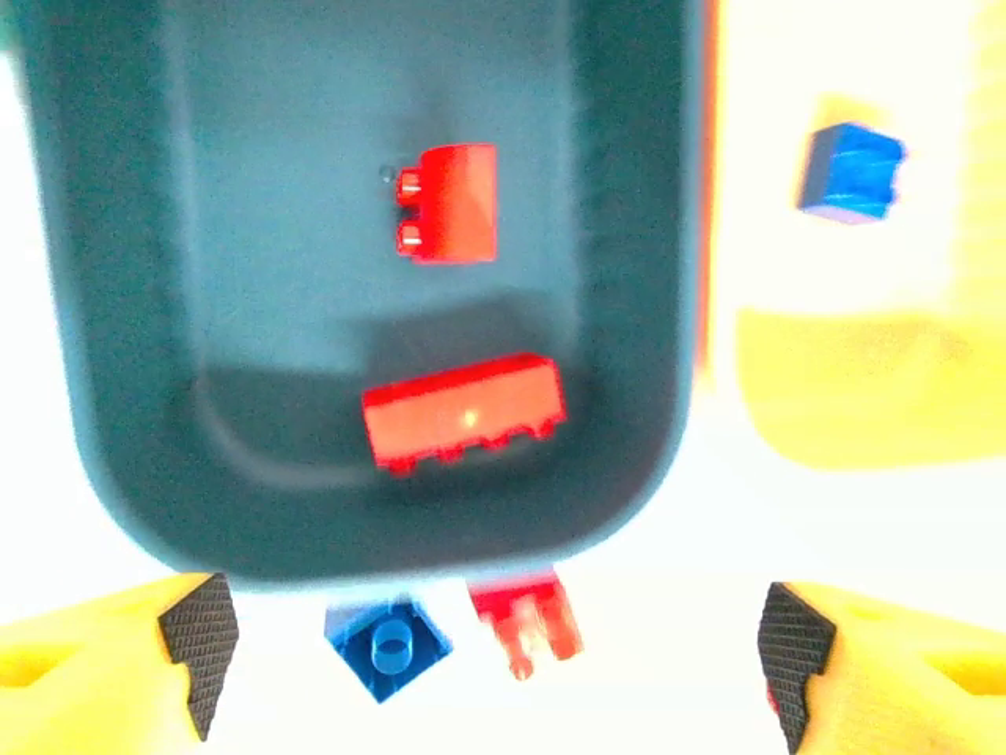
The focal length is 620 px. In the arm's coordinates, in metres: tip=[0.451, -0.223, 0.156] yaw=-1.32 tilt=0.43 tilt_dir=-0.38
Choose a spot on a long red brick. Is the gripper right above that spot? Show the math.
Long red brick: at (464, 412)
Where the gripper would land: (409, 454)
Offset right in the image: about 0.018 m
Offset up in the image: about 0.013 m
Image right, in the arm's axes = (cos(yaw), sin(yaw)) = (cos(-1.32), sin(-1.32)) = (0.248, -0.969)
Image up, in the arm's axes = (-sin(yaw), cos(yaw)) = (0.969, 0.248)
Move = offset right * image right + offset up * image up = 0.018 * (0.248, -0.969) + 0.013 * (0.969, 0.248) = (0.017, -0.014) m
Target = tip + move = (0.451, -0.223) + (0.017, -0.014) = (0.468, -0.237) m
Distance to move = sqrt(0.017^2 + (-0.014)^2) = 0.022 m
Lined up (within 0.02 m)? 0.022 >= 0.02, so no
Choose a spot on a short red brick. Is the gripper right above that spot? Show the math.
Short red brick: at (448, 205)
Where the gripper would land: (409, 454)
Offset right in the image: about 0.011 m
Offset up in the image: about 0.076 m
Image right, in the arm's axes = (cos(yaw), sin(yaw)) = (cos(-1.32), sin(-1.32)) = (0.248, -0.969)
Image up, in the arm's axes = (-sin(yaw), cos(yaw)) = (0.969, 0.248)
Move = offset right * image right + offset up * image up = 0.011 * (0.248, -0.969) + 0.076 * (0.969, 0.248) = (0.076, 0.008) m
Target = tip + move = (0.451, -0.223) + (0.076, 0.008) = (0.527, -0.215) m
Distance to move = sqrt(0.076^2 + 0.008^2) = 0.076 m
Lined up (within 0.02 m)? 0.076 >= 0.02, so no
